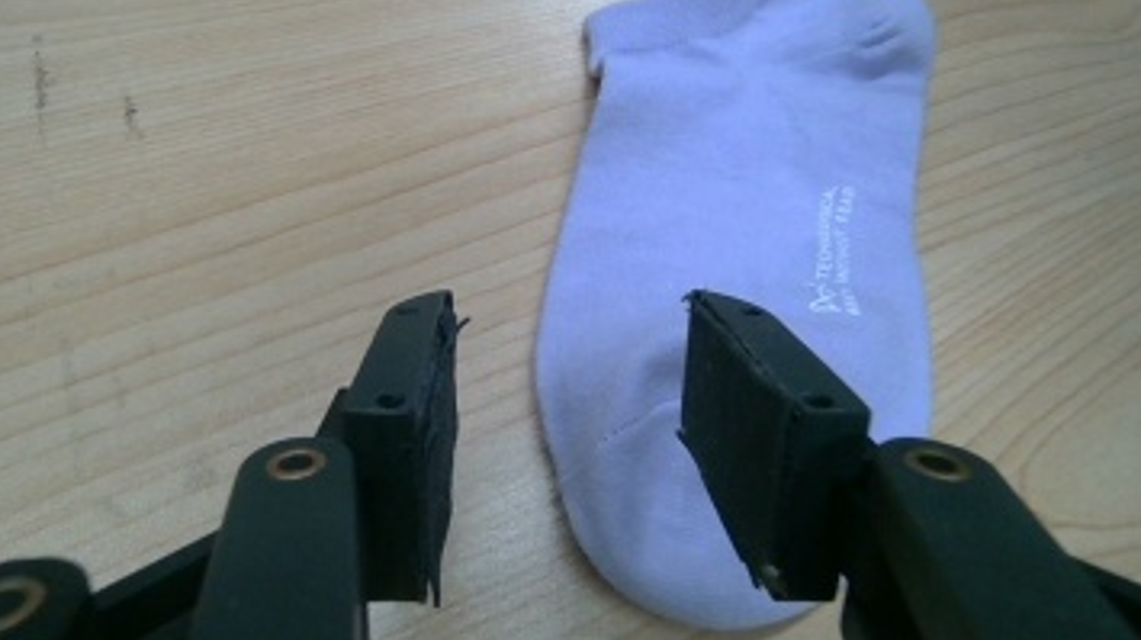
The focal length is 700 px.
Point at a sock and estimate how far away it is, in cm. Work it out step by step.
Position in the image: (740, 197)
Edge pixels: (548, 284), (921, 287)
Size in pixels = sqrt((921 - 548)^2 + (287 - 284)^2) = 373 px
Physical size ≈ 8.4 cm
Depth = focal length * physical size / size in pixels = 700 * 8.4 / 373 = 15.8 cm
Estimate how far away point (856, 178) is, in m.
0.171
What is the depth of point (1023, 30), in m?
0.212
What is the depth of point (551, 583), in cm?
12.5
